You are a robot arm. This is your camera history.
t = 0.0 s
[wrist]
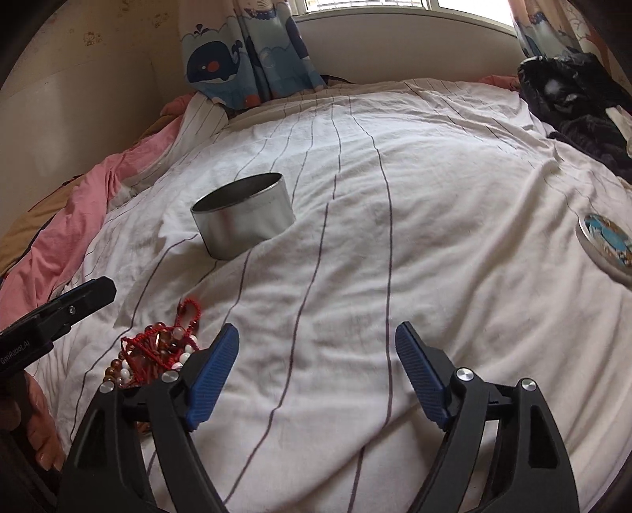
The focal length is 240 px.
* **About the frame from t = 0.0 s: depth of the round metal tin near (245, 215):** 0.190 m.
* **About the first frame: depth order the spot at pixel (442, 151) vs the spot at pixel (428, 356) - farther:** The spot at pixel (442, 151).
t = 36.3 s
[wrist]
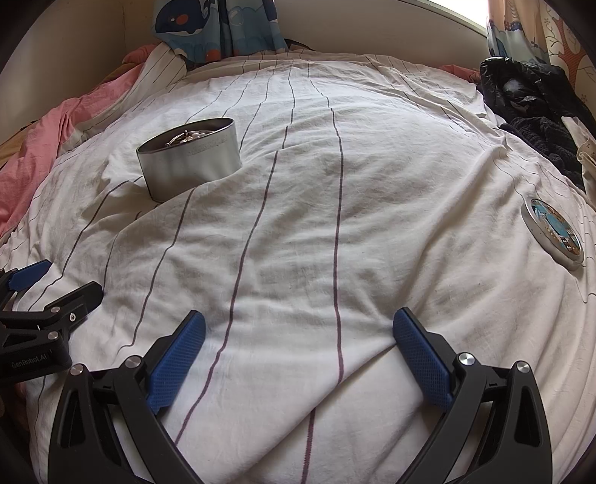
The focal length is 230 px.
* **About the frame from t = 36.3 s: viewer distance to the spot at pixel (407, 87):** 0.491 m.
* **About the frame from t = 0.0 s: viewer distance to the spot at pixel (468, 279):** 0.133 m.
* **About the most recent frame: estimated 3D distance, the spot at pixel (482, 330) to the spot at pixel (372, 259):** 0.074 m.
